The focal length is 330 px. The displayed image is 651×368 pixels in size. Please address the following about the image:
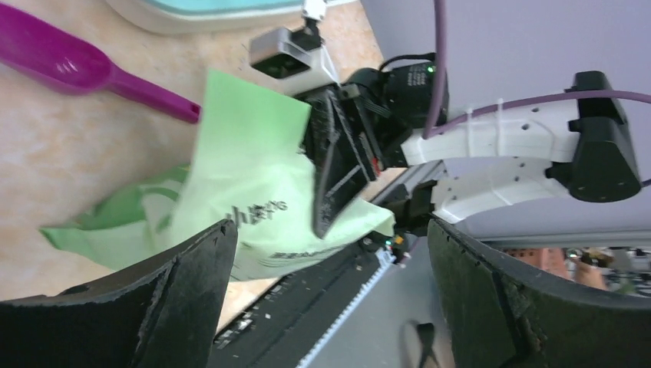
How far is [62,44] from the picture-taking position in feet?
1.072

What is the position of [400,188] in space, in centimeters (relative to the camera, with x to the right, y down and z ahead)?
(15.4, 0.9, 73.5)

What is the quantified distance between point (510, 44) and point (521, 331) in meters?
0.759

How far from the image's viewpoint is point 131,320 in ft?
0.235

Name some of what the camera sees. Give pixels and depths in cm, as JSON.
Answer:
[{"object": "purple scoop", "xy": [69, 61], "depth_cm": 33.7}]

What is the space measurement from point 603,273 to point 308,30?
113.9cm

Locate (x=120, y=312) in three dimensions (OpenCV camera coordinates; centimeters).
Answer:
(-4.3, 2.7, 6.8)

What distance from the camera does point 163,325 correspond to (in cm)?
8.5

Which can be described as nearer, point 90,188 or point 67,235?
point 67,235

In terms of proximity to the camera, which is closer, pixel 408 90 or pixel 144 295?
pixel 144 295

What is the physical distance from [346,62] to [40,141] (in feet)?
1.726

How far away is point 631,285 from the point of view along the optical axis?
914mm

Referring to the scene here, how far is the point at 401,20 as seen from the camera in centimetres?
78.9

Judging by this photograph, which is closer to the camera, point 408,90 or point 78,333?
point 78,333

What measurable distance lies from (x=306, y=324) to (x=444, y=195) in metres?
0.299

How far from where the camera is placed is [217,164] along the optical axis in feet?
0.663

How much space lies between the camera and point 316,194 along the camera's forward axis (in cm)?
28.4

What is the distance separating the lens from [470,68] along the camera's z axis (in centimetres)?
74.6
